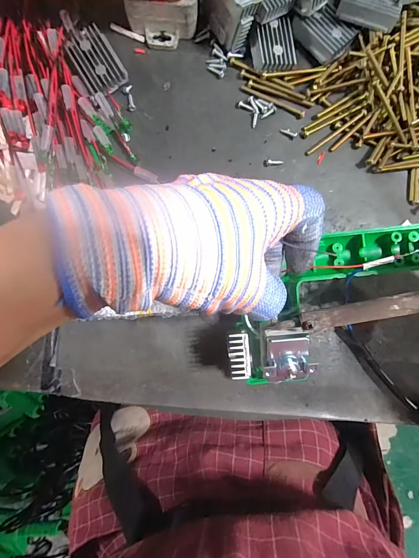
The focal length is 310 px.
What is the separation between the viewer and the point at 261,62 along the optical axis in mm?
243

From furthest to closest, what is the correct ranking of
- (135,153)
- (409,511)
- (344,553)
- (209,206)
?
(409,511)
(135,153)
(344,553)
(209,206)

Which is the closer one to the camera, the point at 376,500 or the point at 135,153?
the point at 135,153

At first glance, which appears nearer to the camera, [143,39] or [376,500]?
[143,39]

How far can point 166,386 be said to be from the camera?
0.814 ft

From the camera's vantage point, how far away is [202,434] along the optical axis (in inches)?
12.60

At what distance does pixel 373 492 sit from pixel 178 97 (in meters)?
0.434

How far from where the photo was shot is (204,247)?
11.4cm

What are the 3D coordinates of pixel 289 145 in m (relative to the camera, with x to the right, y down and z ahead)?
(0.068, -0.113, 0.258)

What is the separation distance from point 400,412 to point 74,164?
333 mm

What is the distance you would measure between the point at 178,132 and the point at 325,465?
0.332 m

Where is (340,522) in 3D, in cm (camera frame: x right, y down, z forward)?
(9.0, 16.7, 21.0)

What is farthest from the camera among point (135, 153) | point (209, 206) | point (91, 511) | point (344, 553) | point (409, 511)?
point (409, 511)

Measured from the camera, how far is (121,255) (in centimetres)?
9.9

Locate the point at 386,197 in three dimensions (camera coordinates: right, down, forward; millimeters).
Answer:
(152, -70, 262)

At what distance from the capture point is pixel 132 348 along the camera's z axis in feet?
0.813

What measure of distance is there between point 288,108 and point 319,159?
1.94 inches

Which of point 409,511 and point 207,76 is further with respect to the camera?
point 409,511

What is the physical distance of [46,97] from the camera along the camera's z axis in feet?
0.779

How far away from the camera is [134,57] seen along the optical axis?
254 mm

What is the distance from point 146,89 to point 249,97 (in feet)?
0.282

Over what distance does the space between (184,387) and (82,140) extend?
8.38 inches

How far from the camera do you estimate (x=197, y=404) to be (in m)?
0.248
